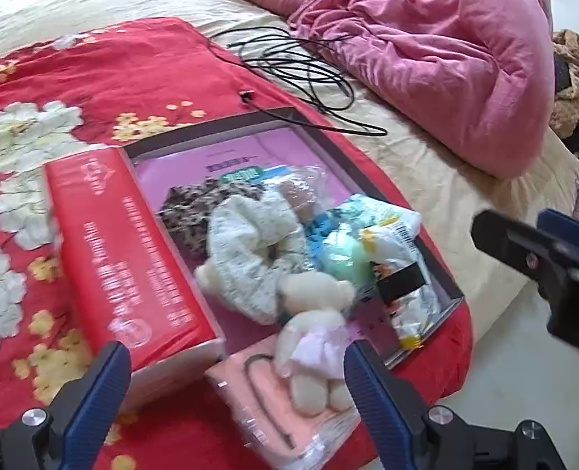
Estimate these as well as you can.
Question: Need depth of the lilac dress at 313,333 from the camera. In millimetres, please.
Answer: Approximately 219 millimetres.

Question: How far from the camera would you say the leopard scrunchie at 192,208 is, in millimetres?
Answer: Approximately 289 millimetres.

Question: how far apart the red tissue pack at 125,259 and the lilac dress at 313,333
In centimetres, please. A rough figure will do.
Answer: Approximately 13 centimetres.

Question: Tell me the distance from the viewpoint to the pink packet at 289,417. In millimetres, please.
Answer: Approximately 191 millimetres.

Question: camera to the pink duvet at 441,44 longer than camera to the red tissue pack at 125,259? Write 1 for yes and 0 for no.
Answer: 1

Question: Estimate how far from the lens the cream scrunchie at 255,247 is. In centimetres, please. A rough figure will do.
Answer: Approximately 25 centimetres.

